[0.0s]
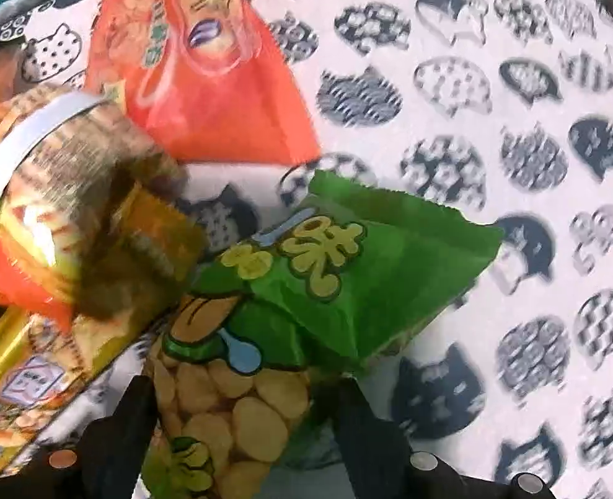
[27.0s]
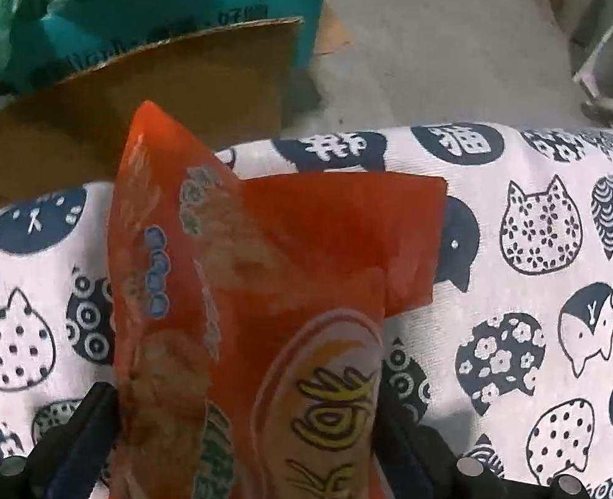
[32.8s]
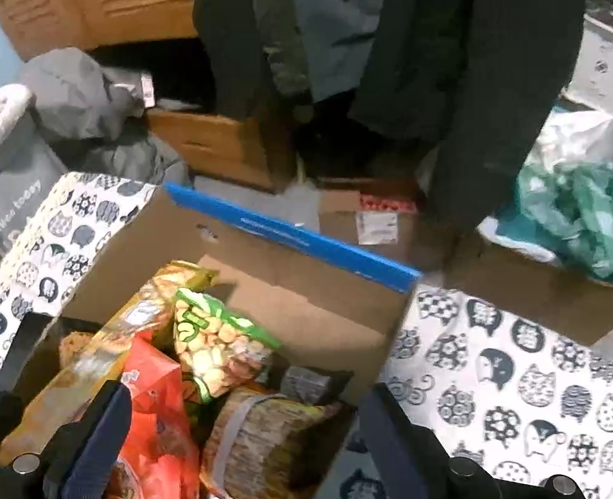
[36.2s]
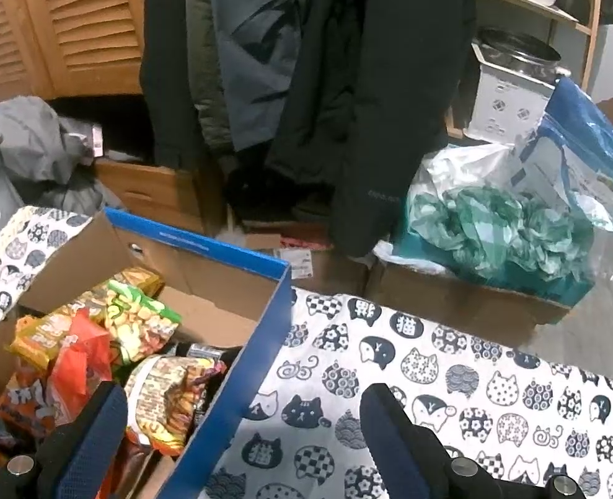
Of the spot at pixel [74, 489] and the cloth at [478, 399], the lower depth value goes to the spot at pixel [74, 489].
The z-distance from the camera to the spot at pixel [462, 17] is 38.7 centimetres.
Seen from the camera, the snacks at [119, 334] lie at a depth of 28.8 centimetres.
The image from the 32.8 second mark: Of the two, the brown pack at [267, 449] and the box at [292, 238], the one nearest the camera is the brown pack.
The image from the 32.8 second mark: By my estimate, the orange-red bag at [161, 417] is 18.7 centimetres from the camera.
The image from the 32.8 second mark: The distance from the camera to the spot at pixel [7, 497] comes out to 4.6 centimetres.
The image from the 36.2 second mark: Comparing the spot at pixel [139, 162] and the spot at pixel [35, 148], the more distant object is the spot at pixel [139, 162].
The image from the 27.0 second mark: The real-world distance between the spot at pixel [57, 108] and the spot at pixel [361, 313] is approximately 28.8 centimetres.
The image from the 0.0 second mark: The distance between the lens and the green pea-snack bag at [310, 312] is 9.3 centimetres.
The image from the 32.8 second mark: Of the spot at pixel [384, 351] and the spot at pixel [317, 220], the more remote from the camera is the spot at pixel [317, 220].
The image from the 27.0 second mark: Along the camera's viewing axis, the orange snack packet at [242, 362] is 7.0 centimetres out.
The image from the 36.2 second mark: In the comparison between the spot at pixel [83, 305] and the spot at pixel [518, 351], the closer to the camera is the spot at pixel [83, 305].
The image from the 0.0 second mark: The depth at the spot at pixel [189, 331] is 9.8 centimetres.
